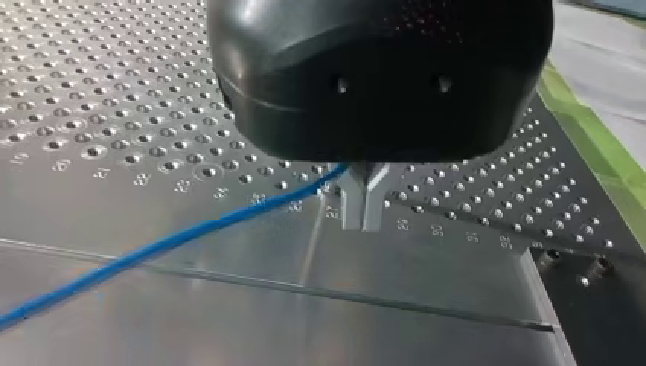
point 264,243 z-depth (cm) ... 22.3
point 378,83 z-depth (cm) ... 8.4
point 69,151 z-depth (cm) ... 24.3
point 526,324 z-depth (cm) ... 21.9
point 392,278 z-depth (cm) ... 22.3
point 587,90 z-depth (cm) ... 47.5
